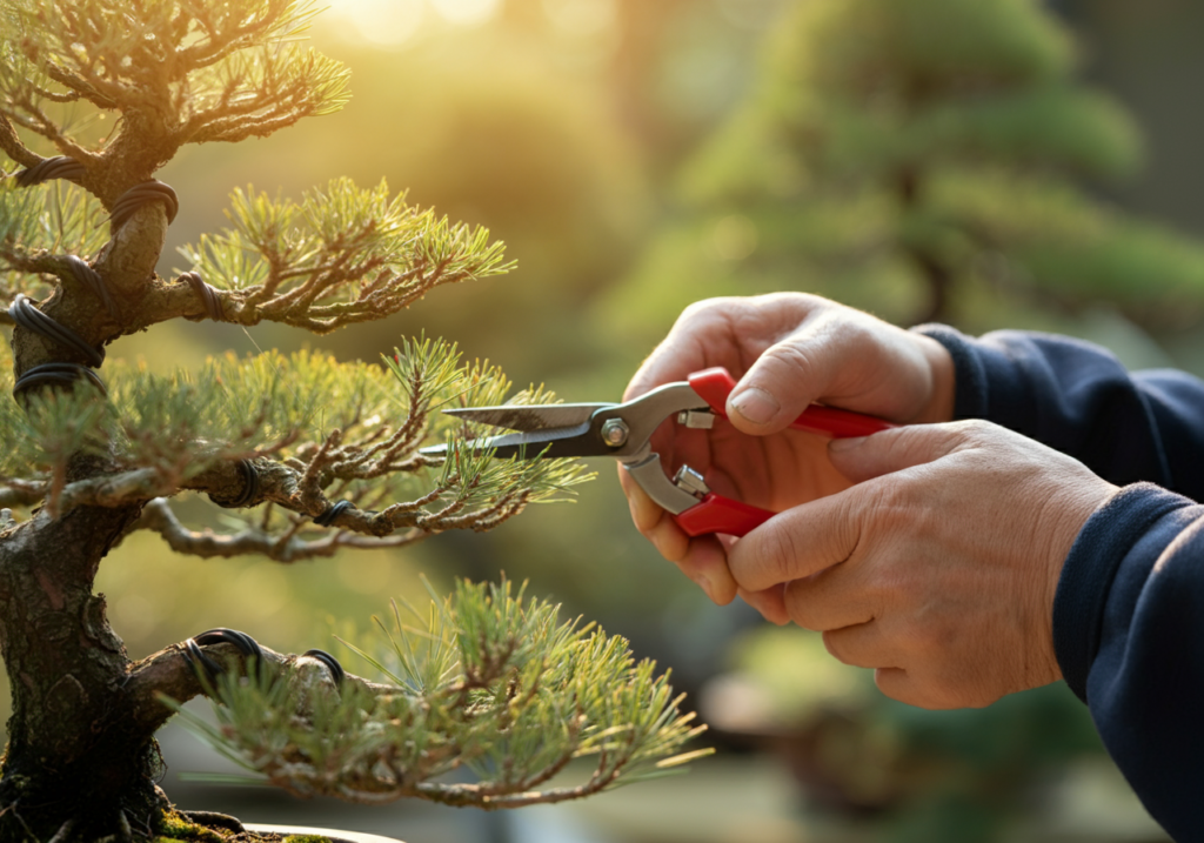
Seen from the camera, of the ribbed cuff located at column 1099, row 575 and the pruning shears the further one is the pruning shears.
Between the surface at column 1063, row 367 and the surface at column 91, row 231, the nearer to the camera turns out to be the surface at column 91, row 231.
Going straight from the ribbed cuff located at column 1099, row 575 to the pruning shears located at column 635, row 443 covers 18.2 cm.
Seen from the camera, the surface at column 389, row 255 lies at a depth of 50.3 cm.
